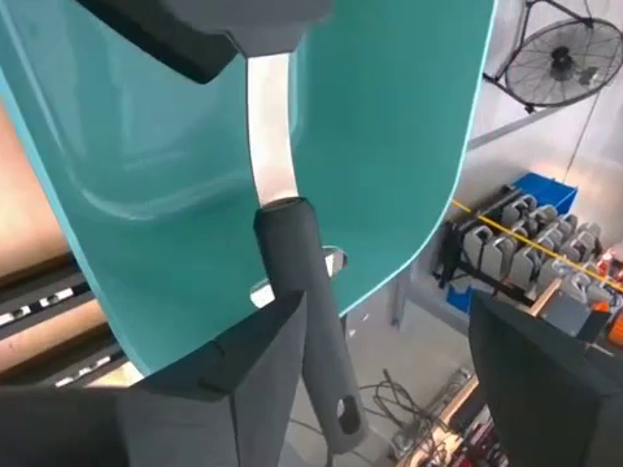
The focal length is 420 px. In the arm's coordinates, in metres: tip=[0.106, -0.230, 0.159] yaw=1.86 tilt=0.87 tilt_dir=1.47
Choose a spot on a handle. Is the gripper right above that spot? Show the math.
Handle: at (287, 234)
Spot straight below the gripper: (112, 127)
Offset right in the picture ≈ 0.019 m
Offset up in the picture ≈ -0.020 m
Picture right, in the arm's axes = (cos(yaw), sin(yaw)) = (cos(1.86), sin(1.86)) = (-0.285, 0.958)
Picture up, in the arm's axes = (-sin(yaw), cos(yaw)) = (-0.958, -0.285)
Move = offset right × picture right + offset up × picture up = 0.019 × (-0.285, 0.958) + (-0.020) × (-0.958, -0.285) = (0.014, 0.024) m
Target = tip + move = (0.106, -0.230) + (0.014, 0.024) = (0.120, -0.206) m
Distance to move = √(0.014² + 0.024²) = 0.028 m
Lined up (within 0.02 m)? 0.028 ≥ 0.02, so no
